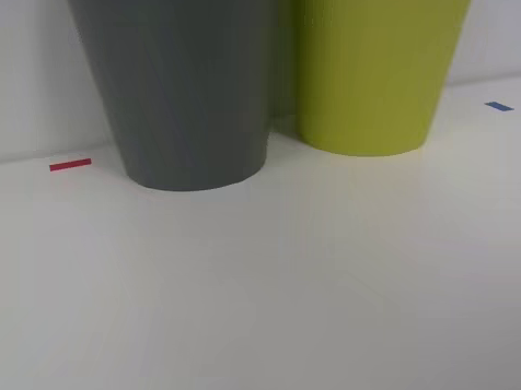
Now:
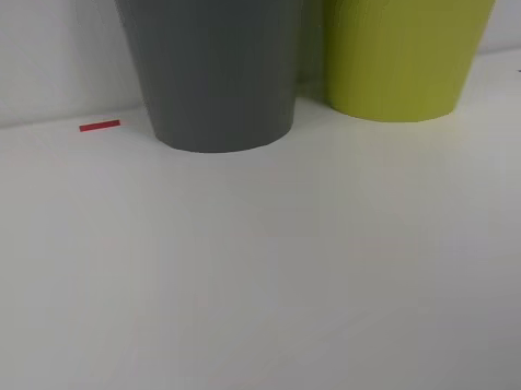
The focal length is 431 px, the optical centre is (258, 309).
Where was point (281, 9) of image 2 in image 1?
[251, 50]
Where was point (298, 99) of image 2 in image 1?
[271, 134]
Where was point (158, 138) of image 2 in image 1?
[130, 177]
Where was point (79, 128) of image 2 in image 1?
[49, 167]
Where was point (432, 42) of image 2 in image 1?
[401, 79]
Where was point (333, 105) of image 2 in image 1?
[306, 139]
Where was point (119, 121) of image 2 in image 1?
[90, 160]
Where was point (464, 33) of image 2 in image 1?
[431, 70]
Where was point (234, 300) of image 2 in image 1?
[210, 350]
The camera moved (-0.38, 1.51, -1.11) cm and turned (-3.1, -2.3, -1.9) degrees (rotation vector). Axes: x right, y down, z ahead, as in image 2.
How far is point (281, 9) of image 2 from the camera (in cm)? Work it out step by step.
Same point in image 1: (251, 50)
Lens distortion: small
With the camera's turn undone = (251, 50) rotated by (3.1, 2.3, 1.9) degrees = (278, 17)
Parallax in y = 17 - 9 = 8 px, too small to triangulate
Depth ~ 35.5 cm
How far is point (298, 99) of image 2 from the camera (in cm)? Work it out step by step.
Same point in image 1: (271, 134)
Lens distortion: small
With the camera's turn undone = (271, 134) rotated by (3.1, 2.3, 1.9) degrees = (295, 107)
Parallax in y = 107 - 99 = 8 px, too small to triangulate
Depth ~ 52.9 cm
